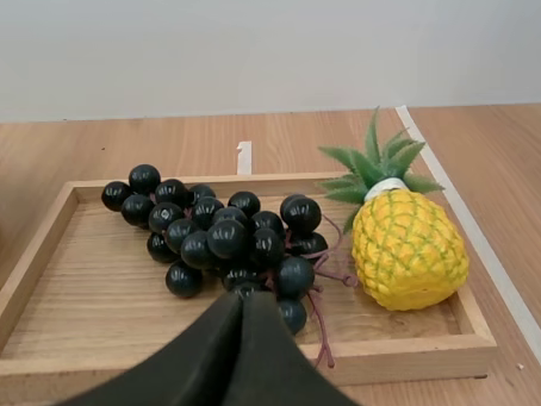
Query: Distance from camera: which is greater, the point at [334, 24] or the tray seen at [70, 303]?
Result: point at [334, 24]
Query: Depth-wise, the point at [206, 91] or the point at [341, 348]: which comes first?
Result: point at [341, 348]
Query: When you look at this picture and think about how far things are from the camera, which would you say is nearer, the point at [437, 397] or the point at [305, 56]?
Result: point at [437, 397]
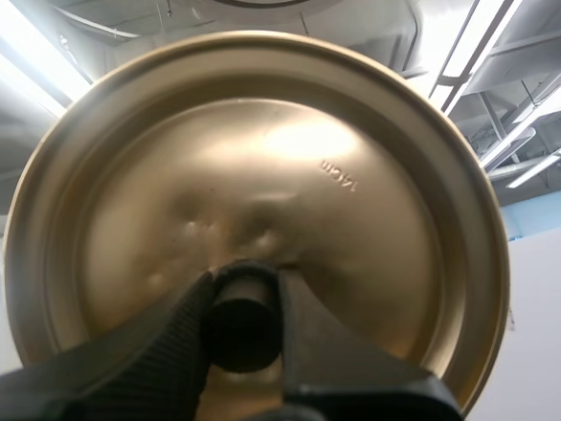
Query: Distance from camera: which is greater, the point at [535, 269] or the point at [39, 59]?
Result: point at [39, 59]
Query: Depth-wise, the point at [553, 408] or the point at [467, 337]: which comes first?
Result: point at [467, 337]
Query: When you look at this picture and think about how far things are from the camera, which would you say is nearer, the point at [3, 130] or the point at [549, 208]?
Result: point at [3, 130]
